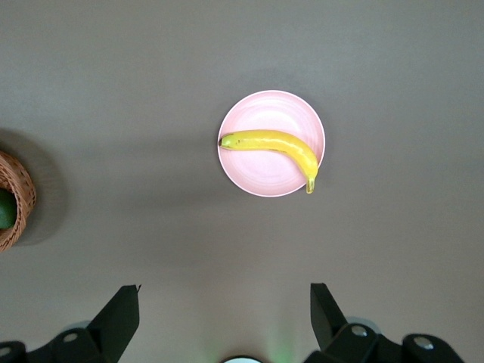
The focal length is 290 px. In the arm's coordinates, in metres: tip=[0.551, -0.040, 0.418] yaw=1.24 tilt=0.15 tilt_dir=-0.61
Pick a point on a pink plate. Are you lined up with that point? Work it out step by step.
Pink plate: pixel (268, 170)
Going straight down, the gripper lands at: (244, 158)
Error right in the image ≈ 0.046 m
Error up in the image ≈ -0.023 m
Image right, in the arm's axes = (cos(yaw), sin(yaw)) = (cos(1.24), sin(1.24)) = (0.325, 0.946)
Image up, in the arm's axes = (-sin(yaw), cos(yaw)) = (-0.946, 0.325)
Move = error right × image right + error up × image up = 0.046 × (0.325, 0.946) + (-0.023) × (-0.946, 0.325) = (0.037, 0.036) m
Target = tip + move = (0.551, -0.040) + (0.037, 0.036) = (0.588, -0.004) m
Distance to move = √(0.037² + 0.036²) = 0.052 m
Lined up (within 0.02 m)? 0.052 ≥ 0.02, so no
